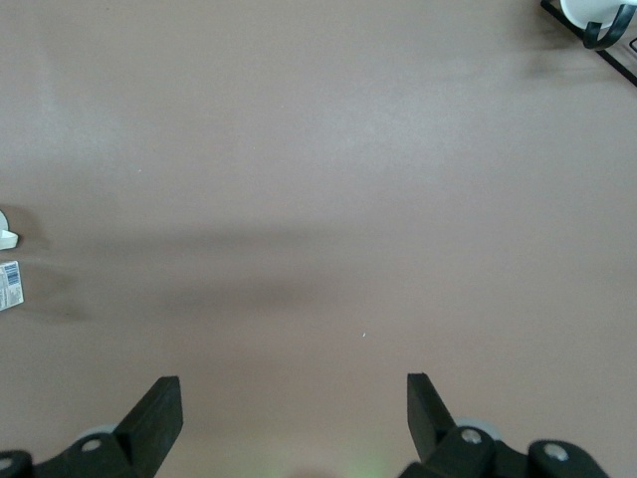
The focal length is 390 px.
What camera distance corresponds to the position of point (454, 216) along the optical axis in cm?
58.5

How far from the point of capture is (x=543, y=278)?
1.960ft

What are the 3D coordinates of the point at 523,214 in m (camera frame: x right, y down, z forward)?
(0.306, -0.039, 0.580)

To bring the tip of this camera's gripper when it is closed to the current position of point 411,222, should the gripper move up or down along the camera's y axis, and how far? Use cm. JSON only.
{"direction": "up", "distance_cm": 8.7}

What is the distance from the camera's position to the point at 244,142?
576 millimetres

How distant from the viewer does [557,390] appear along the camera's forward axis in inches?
24.90

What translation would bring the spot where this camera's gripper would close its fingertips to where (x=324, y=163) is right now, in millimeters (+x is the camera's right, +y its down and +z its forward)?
(17, -175, 413)

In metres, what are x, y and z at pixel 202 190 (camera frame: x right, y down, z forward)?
(-0.182, -0.077, 0.591)

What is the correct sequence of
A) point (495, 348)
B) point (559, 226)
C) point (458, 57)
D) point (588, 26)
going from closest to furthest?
1. point (588, 26)
2. point (458, 57)
3. point (559, 226)
4. point (495, 348)

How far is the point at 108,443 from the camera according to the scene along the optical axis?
4.14 inches

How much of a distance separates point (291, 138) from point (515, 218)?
0.359 metres

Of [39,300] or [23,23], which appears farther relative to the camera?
[39,300]

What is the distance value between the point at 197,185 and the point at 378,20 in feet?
1.167

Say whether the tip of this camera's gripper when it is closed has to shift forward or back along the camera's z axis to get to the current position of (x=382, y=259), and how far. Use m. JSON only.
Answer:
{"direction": "forward", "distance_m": 0.438}

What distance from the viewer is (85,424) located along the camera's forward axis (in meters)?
0.677

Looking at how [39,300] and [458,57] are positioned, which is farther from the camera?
[39,300]

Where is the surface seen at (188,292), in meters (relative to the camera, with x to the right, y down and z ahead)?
(-0.215, 0.084, 0.623)

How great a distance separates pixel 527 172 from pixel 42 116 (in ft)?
2.407

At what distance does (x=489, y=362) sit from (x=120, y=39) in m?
0.754

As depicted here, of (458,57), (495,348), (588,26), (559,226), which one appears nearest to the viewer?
(588,26)

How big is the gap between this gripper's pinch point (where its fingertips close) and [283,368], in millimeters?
506

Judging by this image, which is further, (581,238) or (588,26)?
(581,238)

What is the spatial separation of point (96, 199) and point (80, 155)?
0.070 m

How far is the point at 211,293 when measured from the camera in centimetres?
62.2

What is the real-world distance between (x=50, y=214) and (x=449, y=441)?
69.2 centimetres

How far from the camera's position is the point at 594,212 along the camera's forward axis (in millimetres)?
575

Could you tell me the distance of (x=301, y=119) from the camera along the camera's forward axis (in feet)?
1.857
